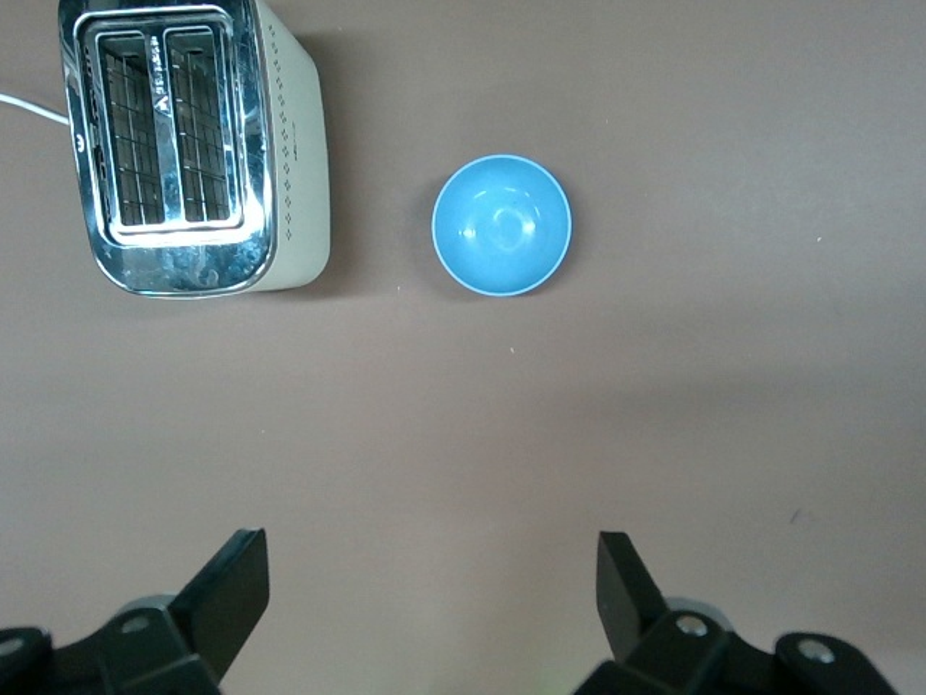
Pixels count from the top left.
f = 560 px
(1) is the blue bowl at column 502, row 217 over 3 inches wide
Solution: Yes
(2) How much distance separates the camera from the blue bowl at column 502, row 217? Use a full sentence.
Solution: Along the camera's viewing axis, the blue bowl at column 502, row 217 is 570 millimeters out.
